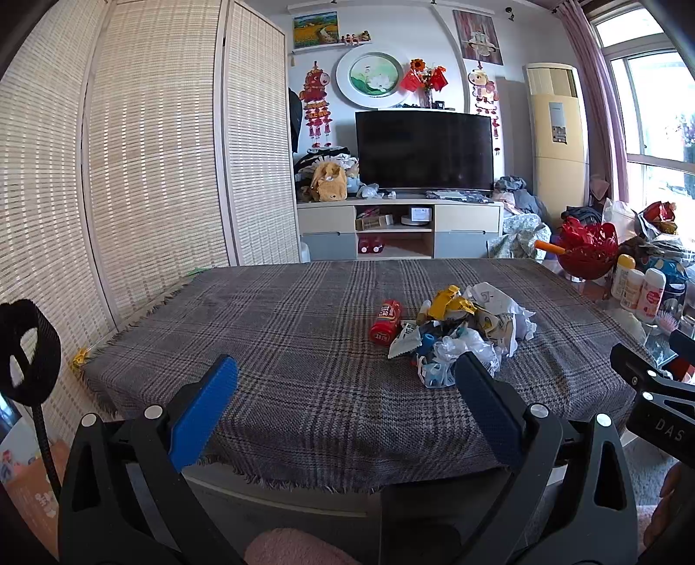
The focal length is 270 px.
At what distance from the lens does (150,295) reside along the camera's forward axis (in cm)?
66.8

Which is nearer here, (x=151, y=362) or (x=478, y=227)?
(x=151, y=362)

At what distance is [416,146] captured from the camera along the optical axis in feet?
5.893

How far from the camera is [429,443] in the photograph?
219 mm

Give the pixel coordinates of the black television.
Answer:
[425, 149]

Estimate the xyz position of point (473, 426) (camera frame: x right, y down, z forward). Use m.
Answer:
(0.123, 0.144, 0.214)

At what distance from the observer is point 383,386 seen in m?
0.282

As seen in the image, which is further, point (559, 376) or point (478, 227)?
point (478, 227)

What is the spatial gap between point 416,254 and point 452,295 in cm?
144.6

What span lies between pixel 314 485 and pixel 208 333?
0.294m

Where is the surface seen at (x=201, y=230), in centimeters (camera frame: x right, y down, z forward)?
(-47.0, -16.1, 75.6)

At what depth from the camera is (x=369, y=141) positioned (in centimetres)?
181.9

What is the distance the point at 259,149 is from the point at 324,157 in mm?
828

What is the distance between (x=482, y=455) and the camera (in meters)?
0.230

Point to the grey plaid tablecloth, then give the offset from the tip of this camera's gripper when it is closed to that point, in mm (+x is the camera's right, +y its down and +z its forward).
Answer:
(282,330), offset (-103, 45, 280)

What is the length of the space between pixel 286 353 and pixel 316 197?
1.460 m

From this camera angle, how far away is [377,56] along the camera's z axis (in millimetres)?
1632

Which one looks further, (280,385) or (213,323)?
(213,323)

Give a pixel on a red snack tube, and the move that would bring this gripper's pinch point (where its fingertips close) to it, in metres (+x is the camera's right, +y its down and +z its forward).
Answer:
[385,322], offset (0.052, 0.023, 0.235)

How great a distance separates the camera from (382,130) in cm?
178.1
